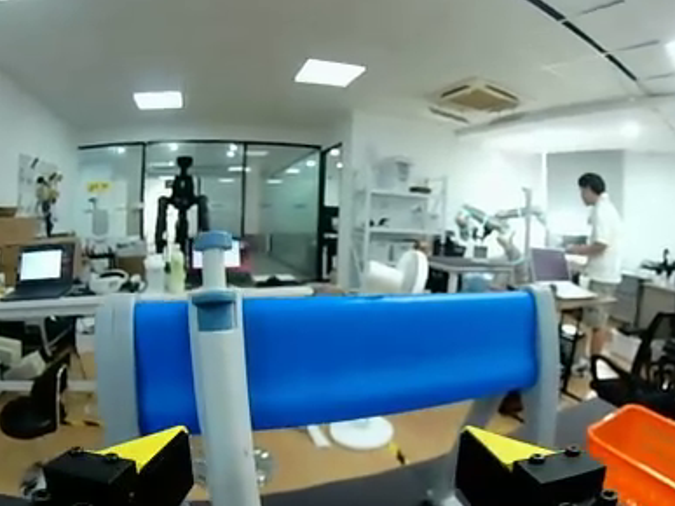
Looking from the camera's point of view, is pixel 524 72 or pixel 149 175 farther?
pixel 149 175

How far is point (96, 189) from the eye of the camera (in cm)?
478.8

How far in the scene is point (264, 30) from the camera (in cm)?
264.5

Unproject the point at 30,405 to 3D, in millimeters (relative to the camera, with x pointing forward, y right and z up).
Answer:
(1035, -1267, -585)

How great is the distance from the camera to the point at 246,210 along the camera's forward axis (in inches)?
225.26

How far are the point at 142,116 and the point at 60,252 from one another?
389.9 centimetres

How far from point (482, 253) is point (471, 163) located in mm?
2359

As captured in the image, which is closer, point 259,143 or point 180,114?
point 180,114

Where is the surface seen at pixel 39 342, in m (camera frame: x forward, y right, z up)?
(2.129, -2.318, -0.622)

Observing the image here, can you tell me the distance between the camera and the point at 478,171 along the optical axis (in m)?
5.35

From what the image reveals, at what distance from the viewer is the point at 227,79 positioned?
3.67 metres

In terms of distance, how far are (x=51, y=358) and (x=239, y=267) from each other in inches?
76.12

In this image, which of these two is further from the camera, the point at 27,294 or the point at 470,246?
the point at 470,246

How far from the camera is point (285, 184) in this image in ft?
19.36

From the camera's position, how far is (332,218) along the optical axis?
19.899 feet

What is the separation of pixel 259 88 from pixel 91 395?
362.9cm

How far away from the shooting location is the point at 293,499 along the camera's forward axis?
0.35m

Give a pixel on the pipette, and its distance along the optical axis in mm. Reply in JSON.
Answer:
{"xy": [222, 402], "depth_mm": 142}
